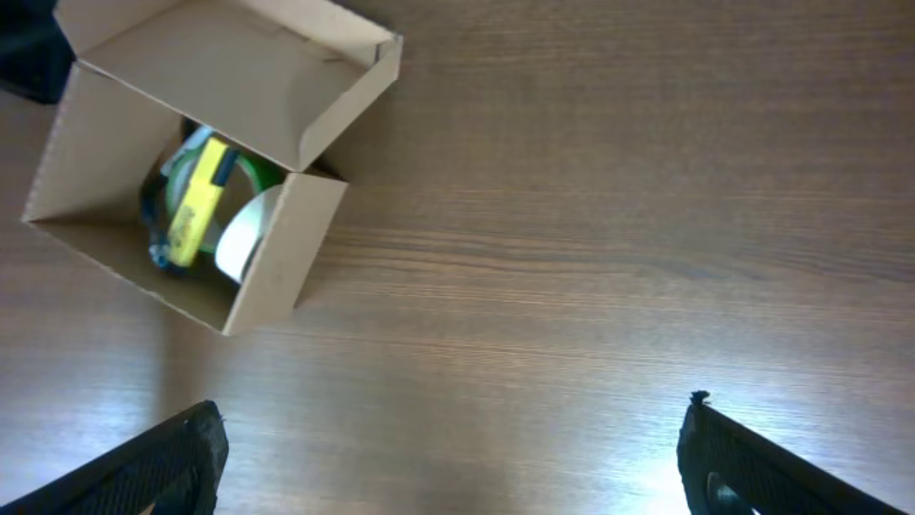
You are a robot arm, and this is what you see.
> How far is the fingertip position from the cardboard at (x=272, y=69)?
A. 18.3 cm
B. 36.4 cm
B
